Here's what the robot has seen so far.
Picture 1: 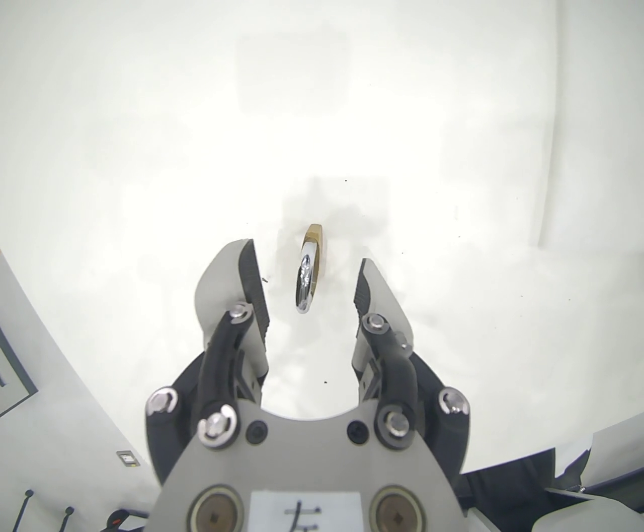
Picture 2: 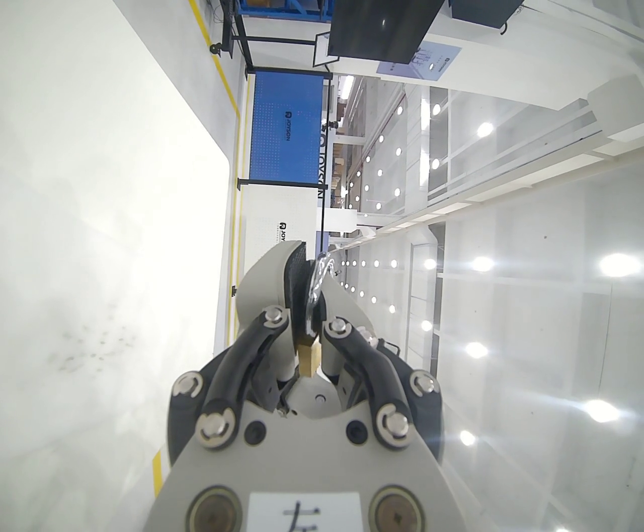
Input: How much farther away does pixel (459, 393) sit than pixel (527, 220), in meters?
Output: 0.97m.
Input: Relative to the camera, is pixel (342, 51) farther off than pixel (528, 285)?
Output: No.
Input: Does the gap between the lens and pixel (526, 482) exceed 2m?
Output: Yes.
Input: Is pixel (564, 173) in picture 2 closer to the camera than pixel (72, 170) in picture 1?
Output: No.
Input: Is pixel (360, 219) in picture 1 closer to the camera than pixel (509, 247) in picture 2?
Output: Yes.
